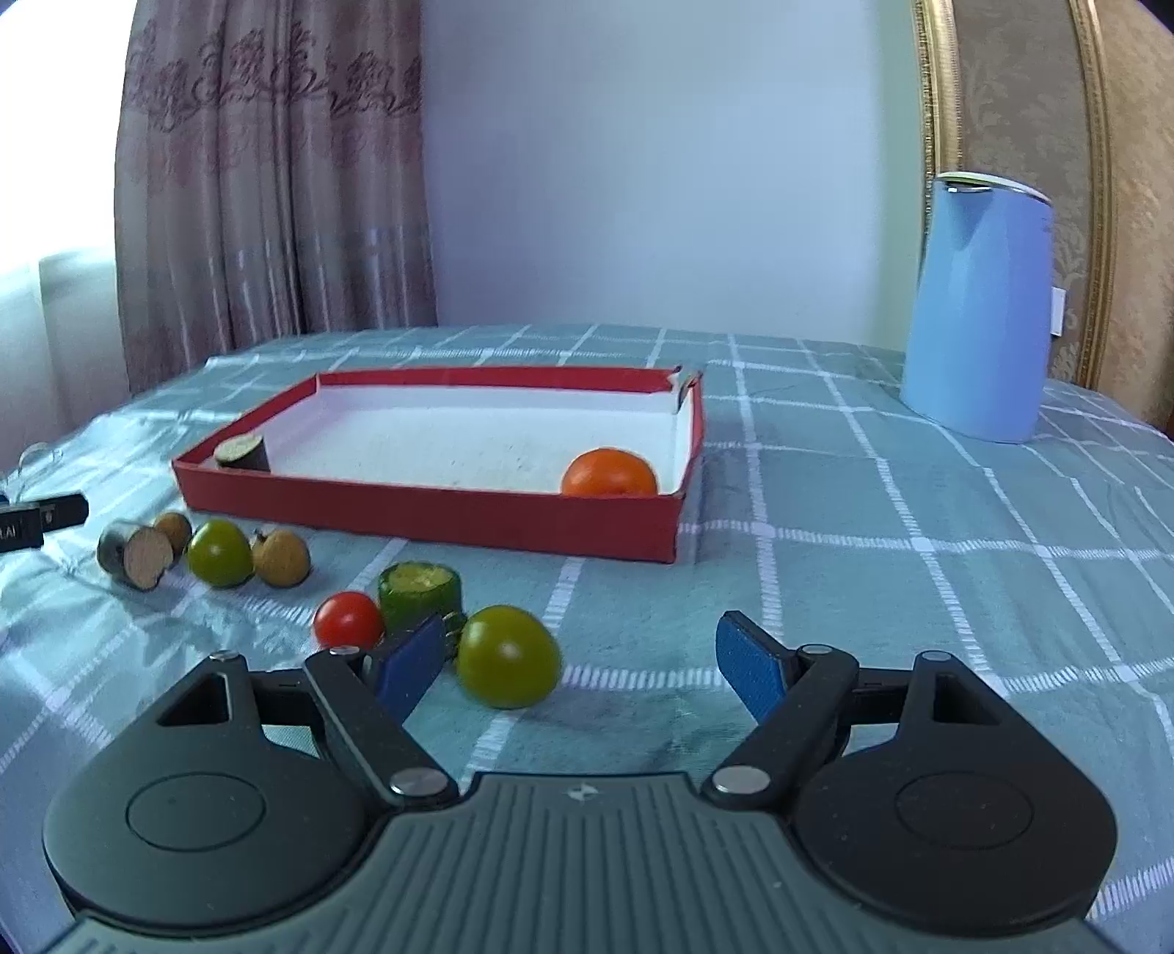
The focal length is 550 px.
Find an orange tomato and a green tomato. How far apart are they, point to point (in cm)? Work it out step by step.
Orange tomato: at (605, 472), depth ~ 24.8 cm
Green tomato: at (507, 657), depth ~ 16.3 cm
Gap in the image plane ~ 6.9 cm
Depth gap = 24.8 - 16.3 = 8.5 cm
Total distance = sqrt(gap in the image plane**2 + depth gap**2) = sqrt(6.9**2 + 8.5**2) = 10.9 cm
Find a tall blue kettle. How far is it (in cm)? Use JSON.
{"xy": [980, 336], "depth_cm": 35.9}
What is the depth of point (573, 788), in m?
0.06
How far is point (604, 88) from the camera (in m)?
1.00
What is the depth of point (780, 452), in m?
0.35
